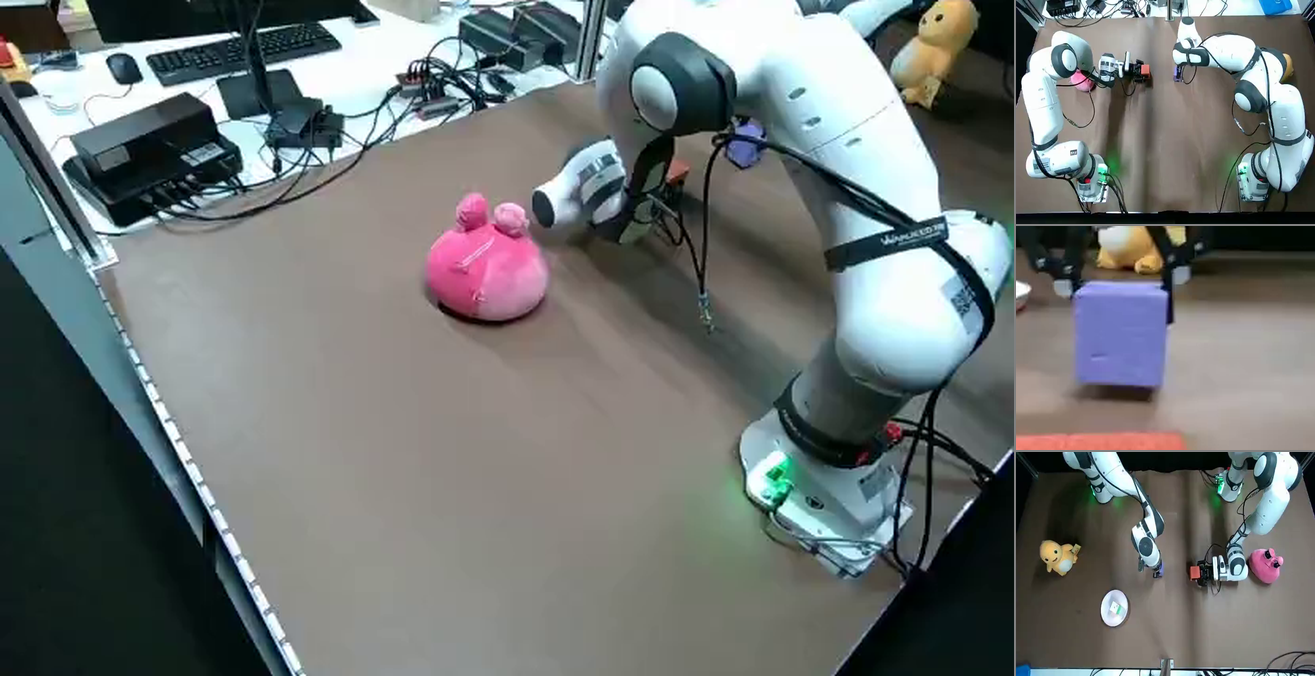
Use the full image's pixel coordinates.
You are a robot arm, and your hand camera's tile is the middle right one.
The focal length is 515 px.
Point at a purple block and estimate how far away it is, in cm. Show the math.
Position in the image: (1122, 332)
Edges: (1074, 335), (1166, 335)
Apparent size = 1166 - 1074 = 92 px
Physical size ≈ 6.2 cm
Distance = focal length · physical size / apparent size = 515 · 6.2 / 92 = 34.7 cm
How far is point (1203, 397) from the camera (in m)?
0.366
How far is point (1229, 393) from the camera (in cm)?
37.6
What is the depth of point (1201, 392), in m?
0.378
